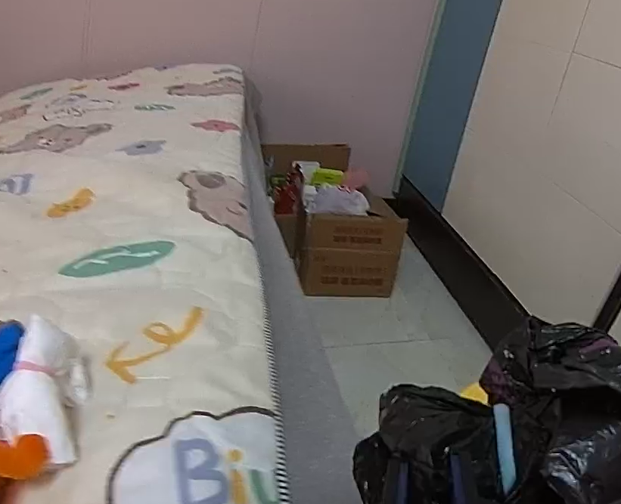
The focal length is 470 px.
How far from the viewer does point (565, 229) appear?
92.2 centimetres

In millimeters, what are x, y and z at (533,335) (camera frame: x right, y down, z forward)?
(70, 25, 133)

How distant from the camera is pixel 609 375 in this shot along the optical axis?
0.363ft

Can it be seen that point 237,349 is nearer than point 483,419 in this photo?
No

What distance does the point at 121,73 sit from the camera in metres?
1.374

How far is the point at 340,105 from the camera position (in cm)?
166.7

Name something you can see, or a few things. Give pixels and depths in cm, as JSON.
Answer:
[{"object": "bed", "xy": [120, 221], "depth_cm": 45.8}, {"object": "bunched black bin liner", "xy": [546, 425], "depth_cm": 10.8}]

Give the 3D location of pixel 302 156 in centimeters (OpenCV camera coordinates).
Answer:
(-4.1, -35.5, 171.4)

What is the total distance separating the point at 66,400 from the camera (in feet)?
0.793

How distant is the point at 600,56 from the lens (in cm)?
79.9

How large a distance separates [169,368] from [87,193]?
34.4 centimetres

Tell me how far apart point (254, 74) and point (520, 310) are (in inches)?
46.08

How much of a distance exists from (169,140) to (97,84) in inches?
29.72

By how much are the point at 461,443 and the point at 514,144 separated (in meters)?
1.155

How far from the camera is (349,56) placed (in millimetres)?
1570

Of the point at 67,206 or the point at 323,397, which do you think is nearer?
the point at 323,397

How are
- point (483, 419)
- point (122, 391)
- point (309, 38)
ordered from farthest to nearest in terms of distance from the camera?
point (309, 38), point (122, 391), point (483, 419)

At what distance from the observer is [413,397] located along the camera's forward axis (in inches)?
5.34
